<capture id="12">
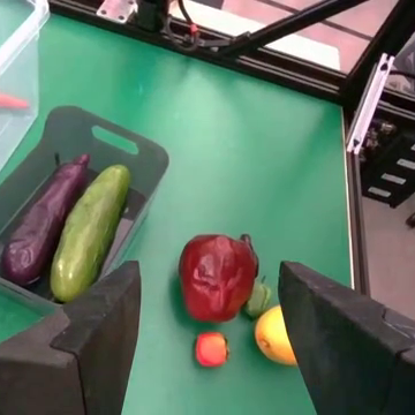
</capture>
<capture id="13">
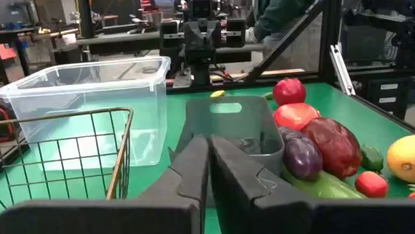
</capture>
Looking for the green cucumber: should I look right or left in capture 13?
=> Right.
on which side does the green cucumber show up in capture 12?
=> Left.
